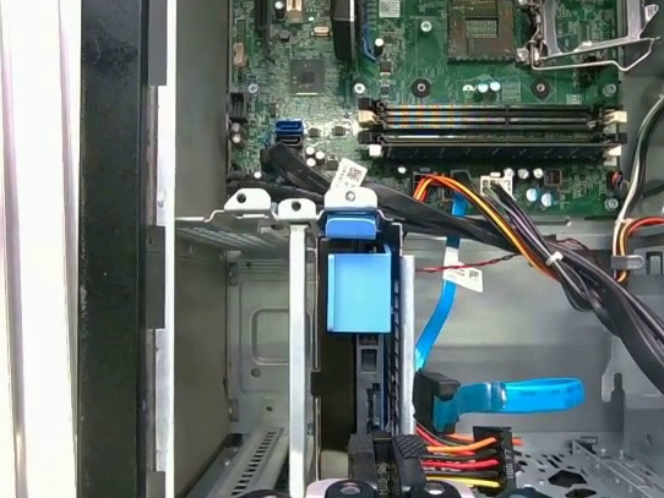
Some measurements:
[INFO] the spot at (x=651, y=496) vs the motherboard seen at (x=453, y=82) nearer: the spot at (x=651, y=496)
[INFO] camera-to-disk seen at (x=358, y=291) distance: 160 mm
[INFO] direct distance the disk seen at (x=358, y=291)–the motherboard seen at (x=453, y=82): 200 mm
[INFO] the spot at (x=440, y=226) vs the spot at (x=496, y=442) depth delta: 76 mm
